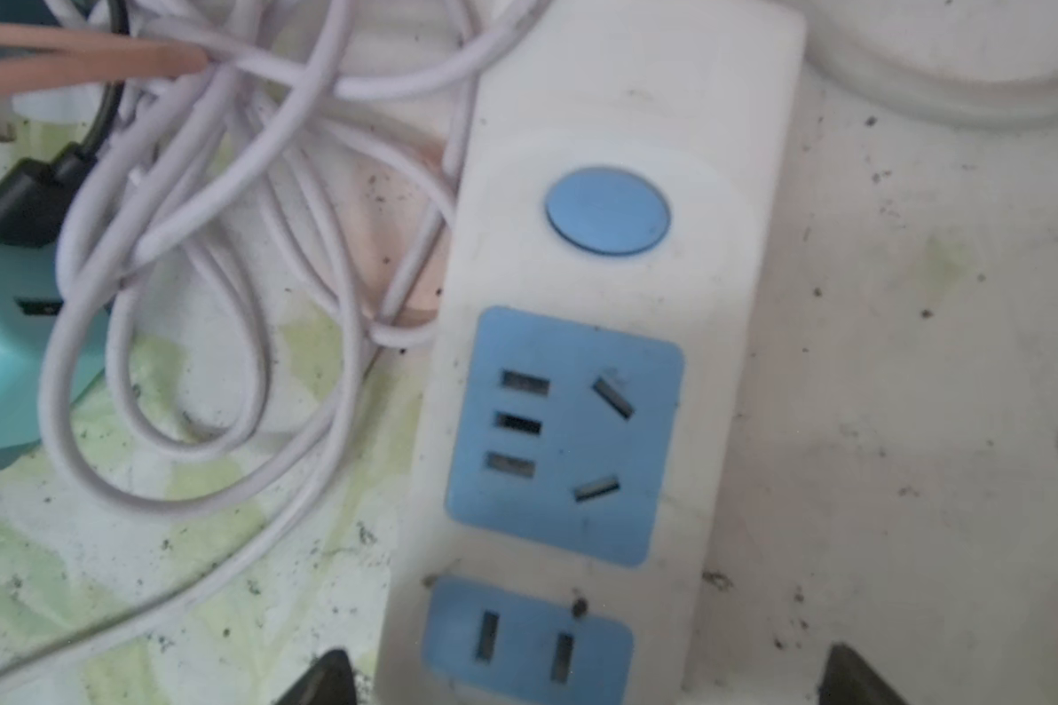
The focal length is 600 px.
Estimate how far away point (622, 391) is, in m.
0.094
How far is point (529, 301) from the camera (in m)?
0.097
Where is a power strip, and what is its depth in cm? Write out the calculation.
Pixel: (672, 81)
Opposite edges: (428, 381), (727, 440)
Size in pixels = √((727 - 428)² + (440 - 381)²) = 305 px
True size ≈ 4.9 cm
Distance = focal length · true size / size in pixels = 600 · 4.9 / 305 = 9.6 cm
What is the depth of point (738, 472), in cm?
12.0
